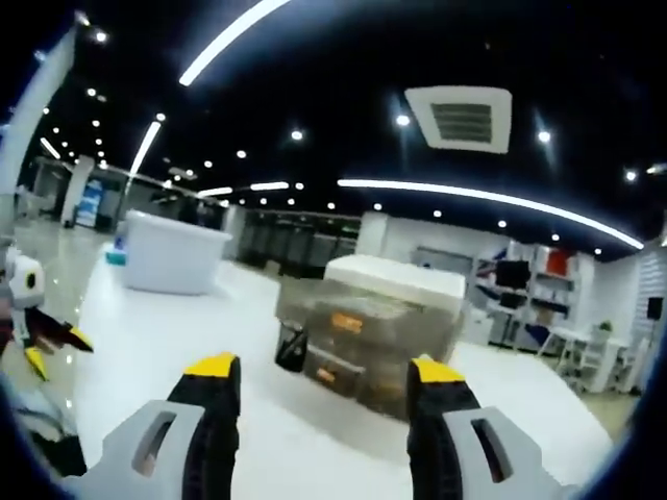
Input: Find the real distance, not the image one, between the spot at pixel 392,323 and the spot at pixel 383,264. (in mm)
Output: Just about 232 millimetres.
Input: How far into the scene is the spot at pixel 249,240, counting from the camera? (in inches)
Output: Approximately 254.8 inches.
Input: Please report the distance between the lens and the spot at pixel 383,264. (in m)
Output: Around 0.434 metres.
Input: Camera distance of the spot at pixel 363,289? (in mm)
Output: The spot at pixel 363,289 sits about 339 millimetres away.
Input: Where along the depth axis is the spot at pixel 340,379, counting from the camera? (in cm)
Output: Its depth is about 34.0 centimetres.
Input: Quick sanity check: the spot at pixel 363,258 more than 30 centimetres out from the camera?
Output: Yes
